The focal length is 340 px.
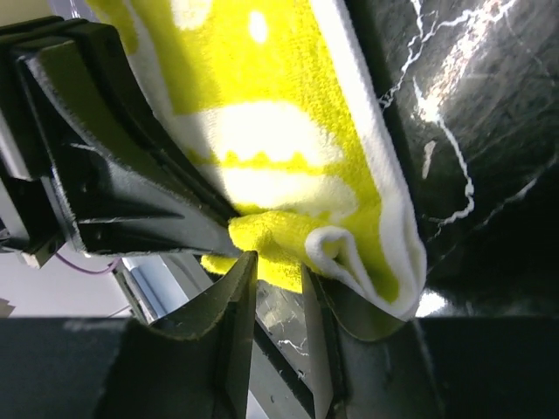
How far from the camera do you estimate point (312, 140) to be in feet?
0.37

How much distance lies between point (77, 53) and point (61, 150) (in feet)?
0.13

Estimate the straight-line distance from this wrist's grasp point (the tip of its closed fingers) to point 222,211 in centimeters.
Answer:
4.2

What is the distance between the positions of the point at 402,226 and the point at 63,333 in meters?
0.09

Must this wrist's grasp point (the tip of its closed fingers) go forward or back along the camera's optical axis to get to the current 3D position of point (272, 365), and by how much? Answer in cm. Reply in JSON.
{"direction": "forward", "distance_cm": 13.7}

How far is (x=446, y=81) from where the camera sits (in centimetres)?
8.1

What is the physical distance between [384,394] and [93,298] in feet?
7.30

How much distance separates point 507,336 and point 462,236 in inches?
2.75

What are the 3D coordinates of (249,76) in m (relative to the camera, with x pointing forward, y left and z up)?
(0.123, 0.012, 0.049)

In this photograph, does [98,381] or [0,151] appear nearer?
[98,381]

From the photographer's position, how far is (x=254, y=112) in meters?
0.13

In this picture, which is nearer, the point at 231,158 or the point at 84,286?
the point at 231,158

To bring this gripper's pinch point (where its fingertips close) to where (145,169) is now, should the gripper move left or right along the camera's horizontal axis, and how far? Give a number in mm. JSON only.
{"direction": "left", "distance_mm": 59}

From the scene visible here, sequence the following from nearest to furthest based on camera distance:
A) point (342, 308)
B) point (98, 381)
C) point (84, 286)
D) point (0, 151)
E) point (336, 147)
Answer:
1. point (98, 381)
2. point (342, 308)
3. point (336, 147)
4. point (0, 151)
5. point (84, 286)

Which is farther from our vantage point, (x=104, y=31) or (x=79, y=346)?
(x=104, y=31)

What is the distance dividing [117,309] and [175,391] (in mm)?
2192

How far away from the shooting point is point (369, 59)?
9.5 centimetres

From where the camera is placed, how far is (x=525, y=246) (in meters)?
0.08

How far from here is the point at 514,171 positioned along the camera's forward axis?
7.8 cm

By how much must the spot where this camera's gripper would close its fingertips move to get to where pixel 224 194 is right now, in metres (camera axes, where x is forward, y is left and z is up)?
(0.020, 0.027, 0.029)

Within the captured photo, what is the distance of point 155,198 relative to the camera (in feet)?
0.53

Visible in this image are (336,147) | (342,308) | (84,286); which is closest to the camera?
(342,308)

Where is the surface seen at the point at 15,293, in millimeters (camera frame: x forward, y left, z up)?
(1777, 1407, -424)

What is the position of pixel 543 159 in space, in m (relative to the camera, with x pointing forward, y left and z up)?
(0.073, -0.056, 0.012)

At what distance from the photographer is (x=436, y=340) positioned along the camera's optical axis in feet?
0.11

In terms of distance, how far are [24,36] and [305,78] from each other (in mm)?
106

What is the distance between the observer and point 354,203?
11.1 centimetres
